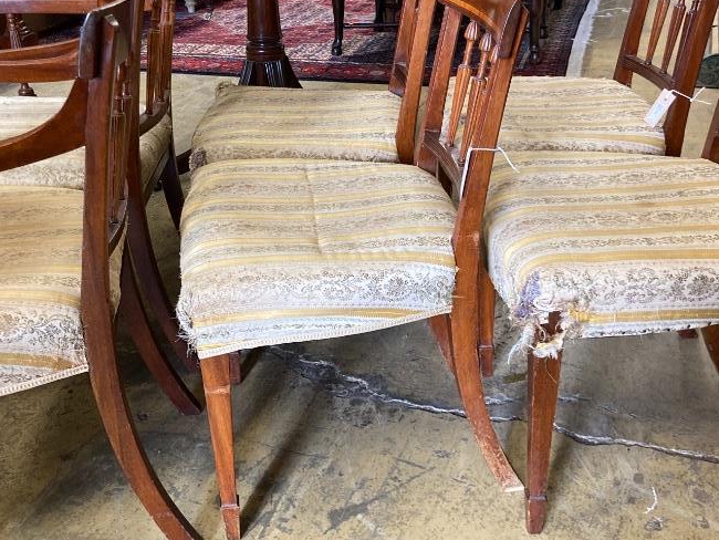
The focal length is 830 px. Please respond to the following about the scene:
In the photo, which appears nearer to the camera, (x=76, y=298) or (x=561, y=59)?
(x=76, y=298)

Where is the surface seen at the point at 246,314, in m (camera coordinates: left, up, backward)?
(0.17, -0.07, -1.22)

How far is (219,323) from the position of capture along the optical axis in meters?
1.21

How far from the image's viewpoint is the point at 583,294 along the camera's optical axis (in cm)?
122

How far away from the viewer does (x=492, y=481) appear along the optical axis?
152cm

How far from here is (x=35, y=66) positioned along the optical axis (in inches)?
43.7

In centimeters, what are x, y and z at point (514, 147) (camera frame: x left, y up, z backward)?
(-30, 24, -165)

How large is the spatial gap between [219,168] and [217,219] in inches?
9.5

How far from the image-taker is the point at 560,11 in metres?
4.74

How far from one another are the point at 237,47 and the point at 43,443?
3041 millimetres

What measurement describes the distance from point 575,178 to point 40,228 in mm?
911

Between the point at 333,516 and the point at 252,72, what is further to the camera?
the point at 252,72

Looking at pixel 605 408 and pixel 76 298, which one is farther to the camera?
pixel 605 408

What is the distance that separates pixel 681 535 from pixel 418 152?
0.83m

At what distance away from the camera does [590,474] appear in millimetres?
1528

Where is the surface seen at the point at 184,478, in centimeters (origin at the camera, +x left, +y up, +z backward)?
(32, -38, -153)

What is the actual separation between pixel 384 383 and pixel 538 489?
0.49m

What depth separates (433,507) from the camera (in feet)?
4.79

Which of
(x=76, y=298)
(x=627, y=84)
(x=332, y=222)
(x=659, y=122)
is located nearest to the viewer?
(x=76, y=298)

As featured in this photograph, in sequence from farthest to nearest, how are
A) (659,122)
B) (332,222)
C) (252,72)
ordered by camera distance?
(252,72)
(659,122)
(332,222)

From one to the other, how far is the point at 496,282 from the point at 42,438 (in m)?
0.95

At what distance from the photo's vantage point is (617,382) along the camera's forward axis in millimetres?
1786

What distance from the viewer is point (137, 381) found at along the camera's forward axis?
71.6 inches
